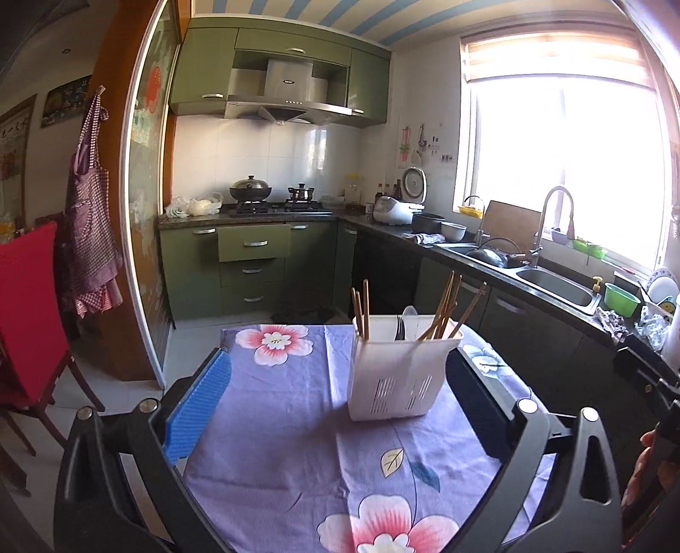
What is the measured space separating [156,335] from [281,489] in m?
1.33

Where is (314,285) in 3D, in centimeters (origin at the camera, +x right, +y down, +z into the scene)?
(-18.1, 5.3, 200.5)

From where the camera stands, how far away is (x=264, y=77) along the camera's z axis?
1.66 metres

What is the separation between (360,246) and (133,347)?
1.46 m

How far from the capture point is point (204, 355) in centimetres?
144.9

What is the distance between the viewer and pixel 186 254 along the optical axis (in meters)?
1.49

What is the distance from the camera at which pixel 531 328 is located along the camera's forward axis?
27.00 inches

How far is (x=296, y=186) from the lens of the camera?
204.0 centimetres

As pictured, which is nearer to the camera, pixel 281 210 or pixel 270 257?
pixel 270 257

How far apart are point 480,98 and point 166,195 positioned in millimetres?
2401

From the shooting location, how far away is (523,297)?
0.71 metres

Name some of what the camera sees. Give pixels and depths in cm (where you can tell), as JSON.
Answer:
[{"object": "hanging apron", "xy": [87, 221]}, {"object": "pale spoon", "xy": [409, 317], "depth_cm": 34.9}, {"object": "purple flowered tablecloth", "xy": [276, 434], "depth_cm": 31.7}, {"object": "red-covered chair", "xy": [30, 315]}, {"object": "white slotted utensil holder", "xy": [400, 370], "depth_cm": 31.3}, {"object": "steel double sink", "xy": [557, 289]}]

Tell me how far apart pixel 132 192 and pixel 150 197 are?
337 millimetres

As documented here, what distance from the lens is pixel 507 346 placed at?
779 mm

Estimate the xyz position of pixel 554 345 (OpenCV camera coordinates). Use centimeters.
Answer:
(69.3, 21.4, 60.1)

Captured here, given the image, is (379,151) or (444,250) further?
(379,151)

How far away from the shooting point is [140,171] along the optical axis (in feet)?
3.27
